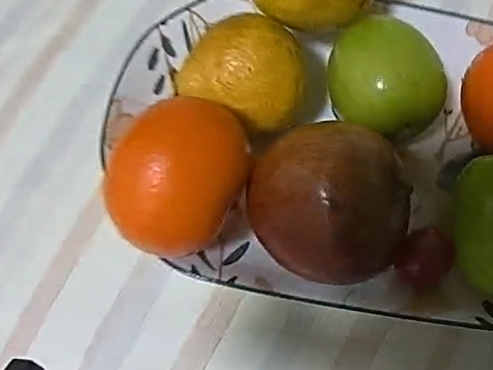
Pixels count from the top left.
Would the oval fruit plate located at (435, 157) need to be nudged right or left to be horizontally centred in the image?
left
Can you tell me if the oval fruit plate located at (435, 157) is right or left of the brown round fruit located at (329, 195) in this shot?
right
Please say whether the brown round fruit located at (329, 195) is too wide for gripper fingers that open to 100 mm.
no
